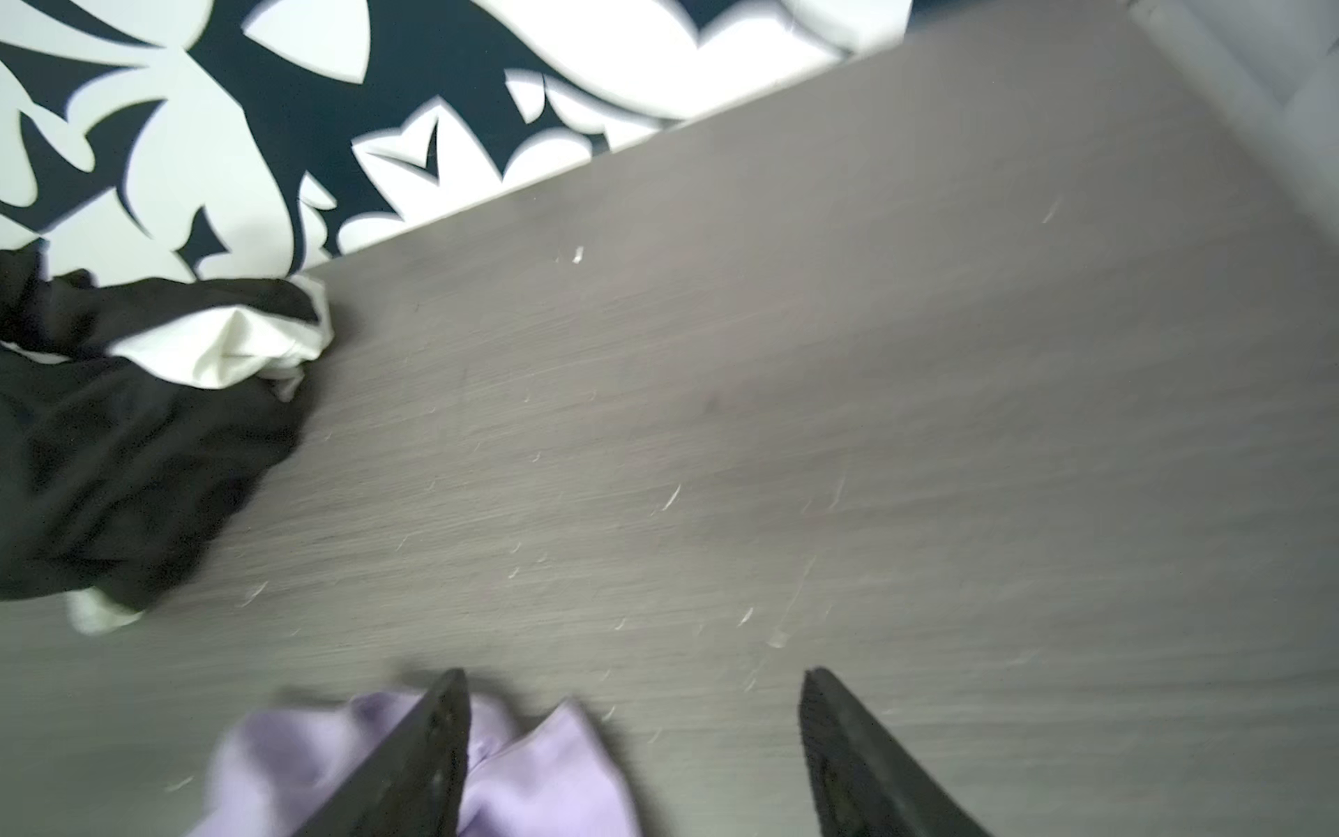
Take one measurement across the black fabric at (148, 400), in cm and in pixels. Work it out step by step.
Physical size ≈ 23.5 cm
Edges: (131, 607), (158, 280)
Size in the image = √((158 - 131)² + (607 - 280)²) = 328 px
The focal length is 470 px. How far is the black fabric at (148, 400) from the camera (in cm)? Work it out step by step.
Distance = focal length × physical size / size in the image = 470 × 23.5 / 328 = 33.7 cm
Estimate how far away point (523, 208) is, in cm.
43.8
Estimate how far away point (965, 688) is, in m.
0.20
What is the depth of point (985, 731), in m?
0.19
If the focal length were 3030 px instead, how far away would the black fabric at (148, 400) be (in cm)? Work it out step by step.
Distance = focal length × physical size / size in the image = 3030 × 23.5 / 328 = 217.1 cm
